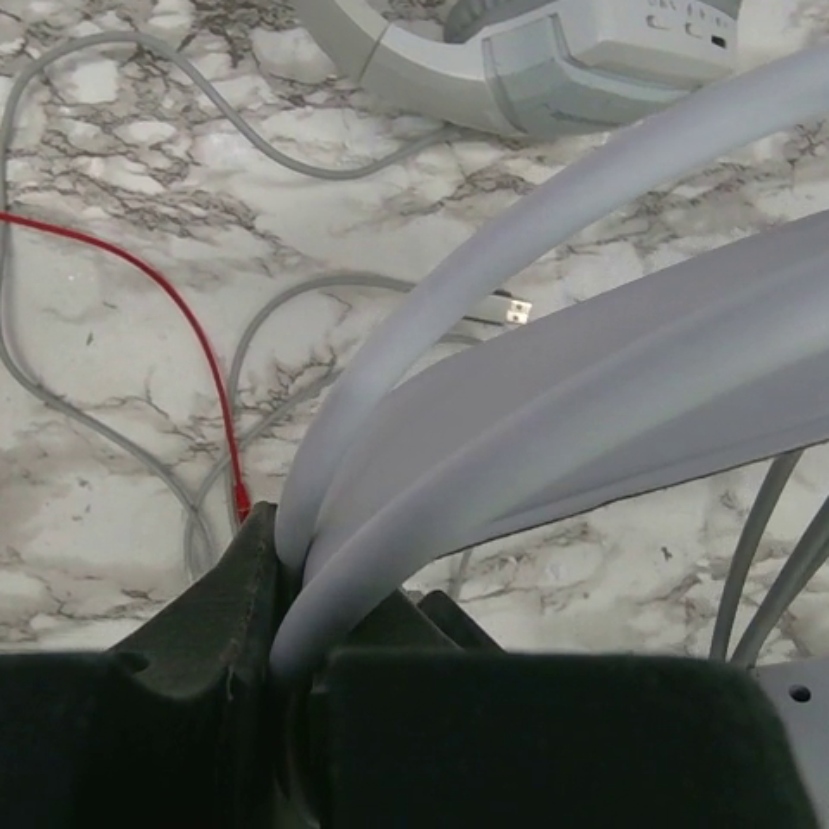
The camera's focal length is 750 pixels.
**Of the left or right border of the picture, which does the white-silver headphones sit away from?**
left

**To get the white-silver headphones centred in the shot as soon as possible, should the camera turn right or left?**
right

